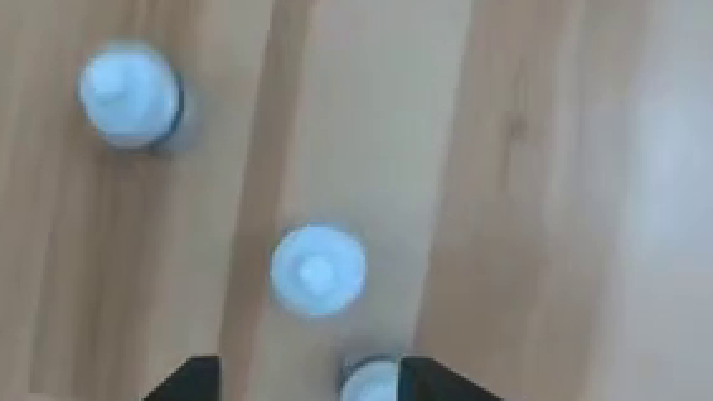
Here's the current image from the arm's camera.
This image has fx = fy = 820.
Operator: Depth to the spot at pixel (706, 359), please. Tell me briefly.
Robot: Its depth is about 0.192 m.
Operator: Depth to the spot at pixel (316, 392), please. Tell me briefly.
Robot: Its depth is about 0.187 m.
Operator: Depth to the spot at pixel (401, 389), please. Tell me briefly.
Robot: Its depth is about 0.103 m.
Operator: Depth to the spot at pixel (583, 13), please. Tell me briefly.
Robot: Its depth is about 0.193 m.
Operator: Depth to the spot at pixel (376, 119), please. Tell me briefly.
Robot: Its depth is about 0.190 m.
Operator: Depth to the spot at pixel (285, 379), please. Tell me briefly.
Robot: Its depth is about 0.187 m.
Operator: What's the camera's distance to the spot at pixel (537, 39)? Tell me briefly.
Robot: Close to 0.192 m.
